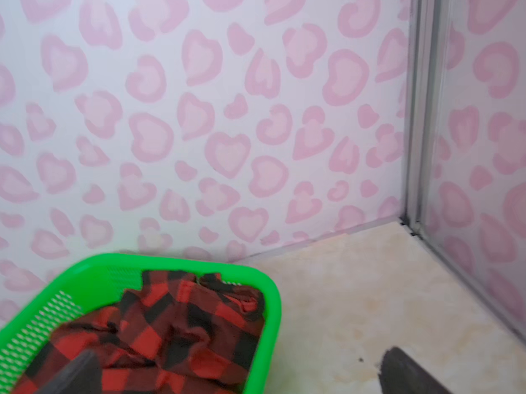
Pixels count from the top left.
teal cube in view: no
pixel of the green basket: (275, 309)
